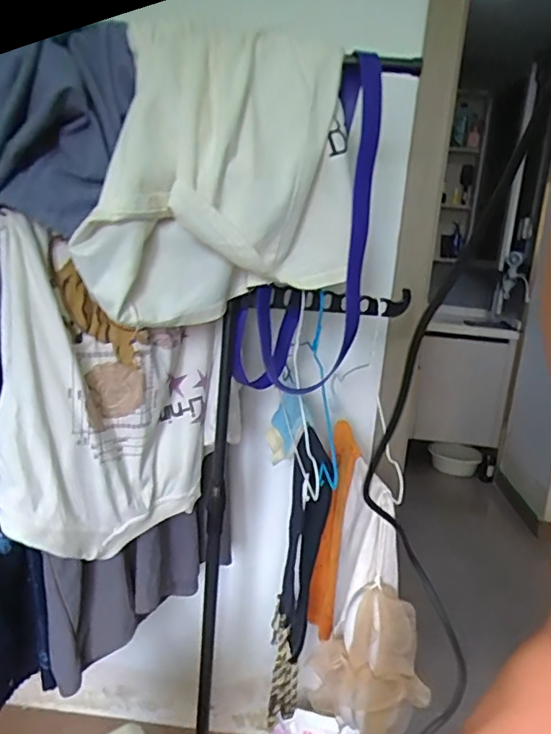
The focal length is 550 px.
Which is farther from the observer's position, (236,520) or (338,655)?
(236,520)

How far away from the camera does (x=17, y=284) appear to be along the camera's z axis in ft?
2.15

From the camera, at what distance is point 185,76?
64.9 cm

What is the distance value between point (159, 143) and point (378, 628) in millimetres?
659

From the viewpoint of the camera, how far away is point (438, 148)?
0.94 metres

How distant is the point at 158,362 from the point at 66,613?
14.87 inches

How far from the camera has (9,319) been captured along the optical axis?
0.65 m

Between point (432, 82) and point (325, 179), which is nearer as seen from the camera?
point (325, 179)

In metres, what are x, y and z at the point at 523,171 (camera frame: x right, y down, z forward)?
(1.110, -0.874, 2.481)

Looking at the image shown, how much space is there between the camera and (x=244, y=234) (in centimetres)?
66.5

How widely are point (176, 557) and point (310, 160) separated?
0.68 m

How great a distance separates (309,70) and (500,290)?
2157 millimetres

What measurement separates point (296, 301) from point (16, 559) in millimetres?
563

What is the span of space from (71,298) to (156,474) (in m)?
0.28

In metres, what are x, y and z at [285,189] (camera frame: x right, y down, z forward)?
(0.012, -0.217, 0.676)

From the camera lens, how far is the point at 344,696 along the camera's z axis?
75.0 centimetres

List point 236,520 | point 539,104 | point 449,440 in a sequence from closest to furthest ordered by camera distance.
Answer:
point 236,520 → point 539,104 → point 449,440

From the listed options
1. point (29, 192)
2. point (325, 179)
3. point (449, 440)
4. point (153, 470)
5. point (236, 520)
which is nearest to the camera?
point (29, 192)

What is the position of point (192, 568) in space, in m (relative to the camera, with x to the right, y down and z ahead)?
(-0.145, 0.353, 0.970)

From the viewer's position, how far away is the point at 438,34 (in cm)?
88.3

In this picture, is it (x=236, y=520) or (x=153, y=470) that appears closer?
(x=153, y=470)

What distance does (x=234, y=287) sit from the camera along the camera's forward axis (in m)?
0.75

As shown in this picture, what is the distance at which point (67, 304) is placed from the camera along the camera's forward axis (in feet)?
2.29
